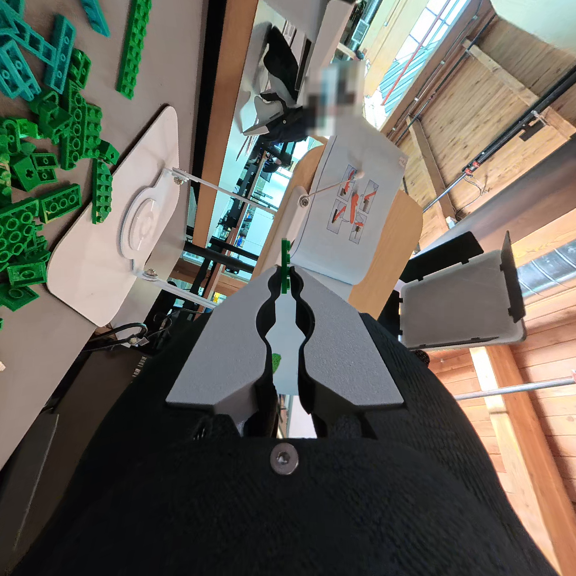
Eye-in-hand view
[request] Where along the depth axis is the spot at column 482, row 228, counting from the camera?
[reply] 1.967 meters.
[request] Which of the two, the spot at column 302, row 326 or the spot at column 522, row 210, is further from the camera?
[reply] The spot at column 522, row 210.
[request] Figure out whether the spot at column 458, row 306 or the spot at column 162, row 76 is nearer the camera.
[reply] The spot at column 162, row 76.
